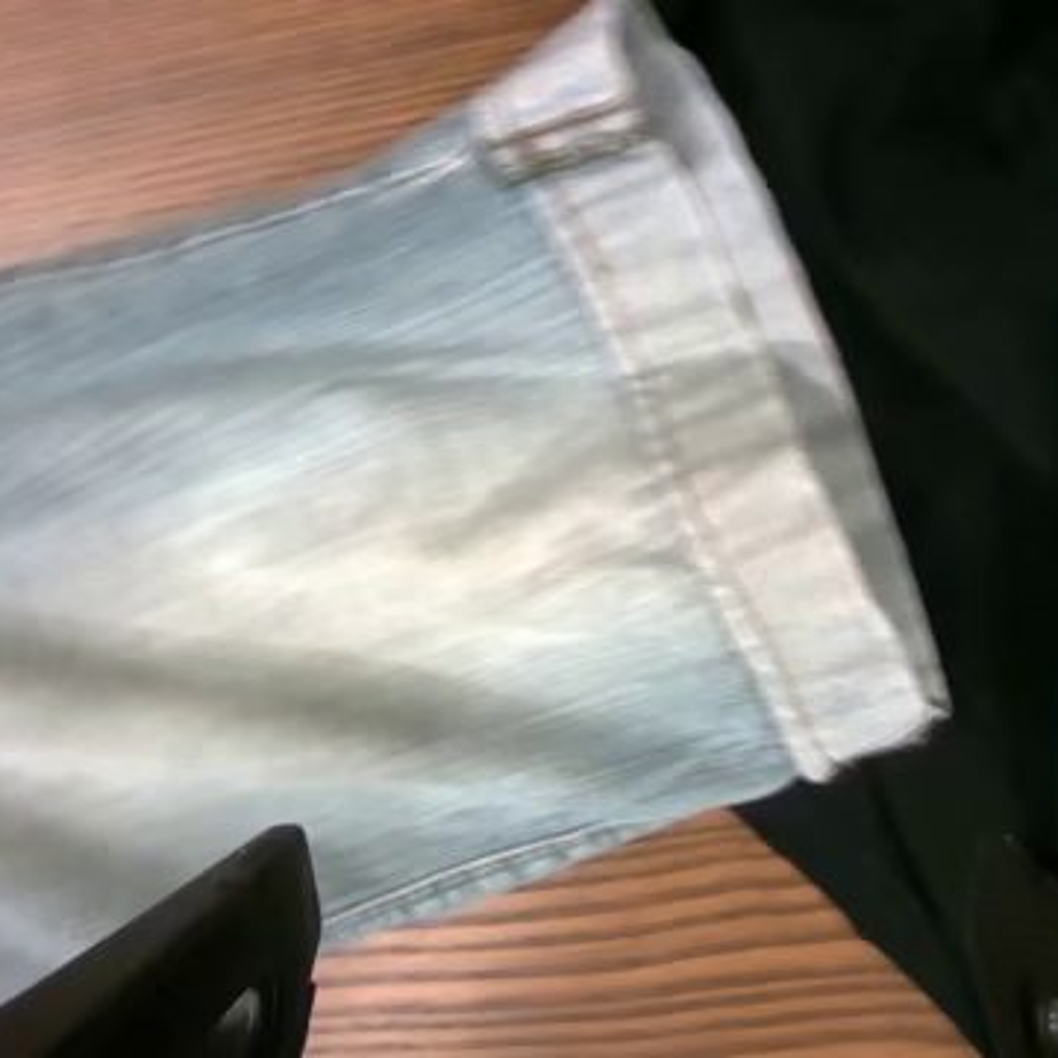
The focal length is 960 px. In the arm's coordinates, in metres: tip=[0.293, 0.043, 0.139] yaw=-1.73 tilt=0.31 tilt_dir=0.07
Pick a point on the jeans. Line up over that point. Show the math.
Jeans: at (330, 515)
Where the gripper would land: (708, 601)
Error right in the picture ~ -0.101 m
Error up in the picture ~ 0.018 m
Picture right, in the arm's axes = (cos(yaw), sin(yaw)) = (cos(-1.73), sin(-1.73)) = (-0.159, -0.987)
Picture up, in the arm's axes = (-sin(yaw), cos(yaw)) = (0.987, -0.159)
Move = error right * picture right + error up * picture up = -0.101 * (-0.159, -0.987) + 0.018 * (0.987, -0.159) = (0.034, 0.097) m
New position = tip + move = (0.293, 0.043) + (0.034, 0.097) = (0.327, 0.140) m
Distance to move = sqrt(0.034**2 + 0.097**2) = 0.103 m
Already lined up (within 0.02 m)? 0.103 >= 0.02, so no
